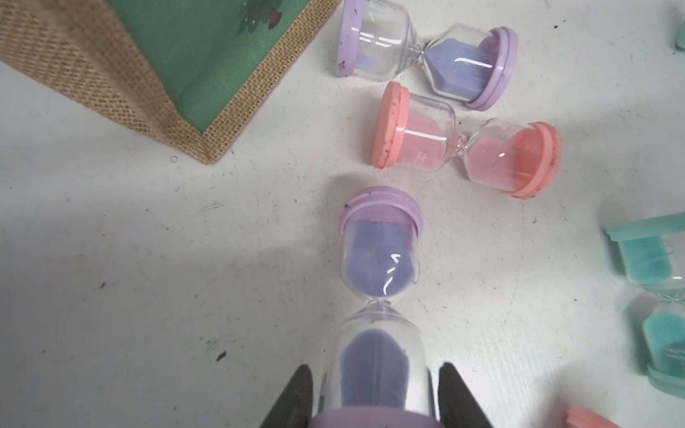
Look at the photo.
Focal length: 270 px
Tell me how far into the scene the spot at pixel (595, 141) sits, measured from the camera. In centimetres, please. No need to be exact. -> 21
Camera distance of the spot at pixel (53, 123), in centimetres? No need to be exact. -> 16
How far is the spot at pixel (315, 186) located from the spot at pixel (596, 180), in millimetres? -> 217
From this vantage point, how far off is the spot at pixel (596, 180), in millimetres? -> 204
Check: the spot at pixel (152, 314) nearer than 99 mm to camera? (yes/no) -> No
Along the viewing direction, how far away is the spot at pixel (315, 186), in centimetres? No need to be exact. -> 17
